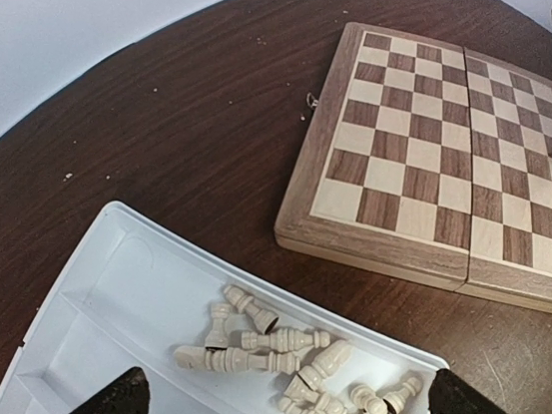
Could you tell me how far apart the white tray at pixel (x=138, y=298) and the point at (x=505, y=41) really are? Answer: My estimate is 22 inches.
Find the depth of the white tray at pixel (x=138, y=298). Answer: 9 inches, roughly.
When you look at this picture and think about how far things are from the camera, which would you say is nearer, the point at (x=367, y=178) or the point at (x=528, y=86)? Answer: the point at (x=367, y=178)
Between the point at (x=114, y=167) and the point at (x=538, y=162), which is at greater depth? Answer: Looks like the point at (x=114, y=167).
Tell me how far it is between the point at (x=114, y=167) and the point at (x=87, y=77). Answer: I'd say 8 inches.
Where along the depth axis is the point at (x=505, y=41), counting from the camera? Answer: Roughly 15 inches from the viewpoint.
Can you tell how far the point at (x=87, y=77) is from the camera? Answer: The depth is 16 inches.
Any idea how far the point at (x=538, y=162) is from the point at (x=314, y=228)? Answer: About 9 inches.
